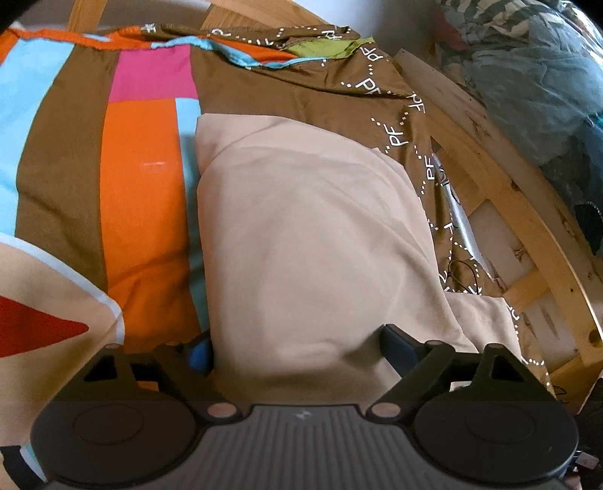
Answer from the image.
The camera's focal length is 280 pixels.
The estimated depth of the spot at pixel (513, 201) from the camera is 357 millimeters.
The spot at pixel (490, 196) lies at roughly 384 millimeters from the camera.
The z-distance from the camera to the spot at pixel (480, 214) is 421 millimeters.
